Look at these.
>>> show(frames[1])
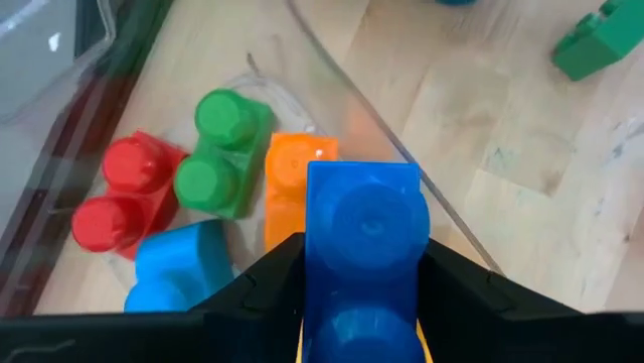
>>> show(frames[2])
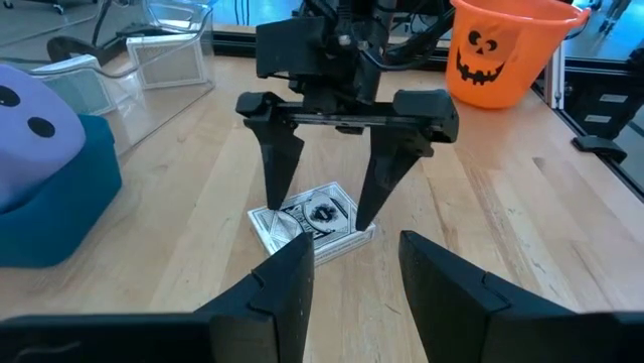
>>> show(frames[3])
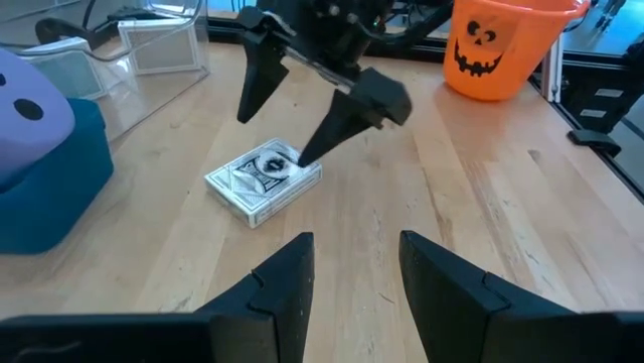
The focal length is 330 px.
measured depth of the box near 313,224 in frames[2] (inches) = 11.1
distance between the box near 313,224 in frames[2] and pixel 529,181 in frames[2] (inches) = 10.1
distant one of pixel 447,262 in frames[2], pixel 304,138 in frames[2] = pixel 304,138 in frames[2]
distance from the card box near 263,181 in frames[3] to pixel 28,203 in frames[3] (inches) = 6.6
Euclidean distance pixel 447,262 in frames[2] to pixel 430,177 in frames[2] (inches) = 11.7
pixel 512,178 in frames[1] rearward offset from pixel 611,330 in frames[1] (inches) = 5.7
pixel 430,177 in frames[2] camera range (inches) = 14.2
